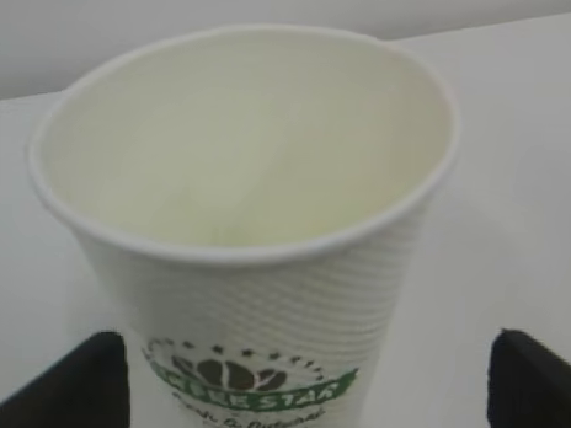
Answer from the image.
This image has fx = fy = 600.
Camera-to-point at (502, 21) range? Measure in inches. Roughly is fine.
19
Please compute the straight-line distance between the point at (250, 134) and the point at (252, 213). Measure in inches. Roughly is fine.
1
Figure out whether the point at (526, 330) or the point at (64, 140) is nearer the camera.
point at (64, 140)
